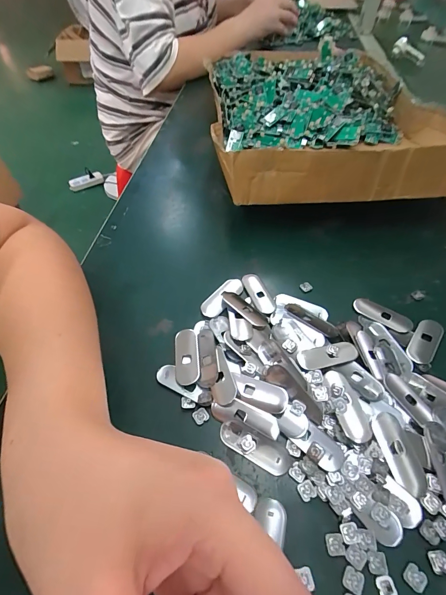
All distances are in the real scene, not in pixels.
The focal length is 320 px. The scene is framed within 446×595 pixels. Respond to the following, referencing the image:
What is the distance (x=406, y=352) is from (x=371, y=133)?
357mm

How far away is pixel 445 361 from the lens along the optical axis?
261mm

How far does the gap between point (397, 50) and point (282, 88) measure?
43.6 centimetres

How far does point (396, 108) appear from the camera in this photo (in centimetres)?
50.7

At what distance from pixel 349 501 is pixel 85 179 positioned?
171.1cm

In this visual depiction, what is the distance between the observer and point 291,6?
64.4 centimetres

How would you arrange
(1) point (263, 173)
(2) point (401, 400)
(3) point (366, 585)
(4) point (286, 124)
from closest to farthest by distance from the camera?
(3) point (366, 585), (2) point (401, 400), (1) point (263, 173), (4) point (286, 124)

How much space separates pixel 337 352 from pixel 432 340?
0.281 ft

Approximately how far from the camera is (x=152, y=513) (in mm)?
102

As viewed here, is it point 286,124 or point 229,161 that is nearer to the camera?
point 229,161

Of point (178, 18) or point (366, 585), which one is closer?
point (366, 585)

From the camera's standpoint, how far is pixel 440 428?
21.7 centimetres

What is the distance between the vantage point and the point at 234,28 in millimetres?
686

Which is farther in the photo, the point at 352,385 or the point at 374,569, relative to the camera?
the point at 352,385

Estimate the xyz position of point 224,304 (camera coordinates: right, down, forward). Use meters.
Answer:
(0.001, 0.006, 0.297)

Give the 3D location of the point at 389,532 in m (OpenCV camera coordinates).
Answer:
(0.097, 0.137, 0.189)

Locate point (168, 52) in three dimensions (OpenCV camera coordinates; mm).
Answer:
(-100, -450, 593)

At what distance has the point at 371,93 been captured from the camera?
51.8cm

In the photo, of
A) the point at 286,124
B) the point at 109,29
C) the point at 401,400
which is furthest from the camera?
the point at 109,29

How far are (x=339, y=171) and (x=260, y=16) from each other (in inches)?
22.36

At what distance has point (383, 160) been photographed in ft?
0.988

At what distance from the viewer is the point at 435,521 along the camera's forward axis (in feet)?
0.630

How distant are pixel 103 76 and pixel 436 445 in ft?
3.048
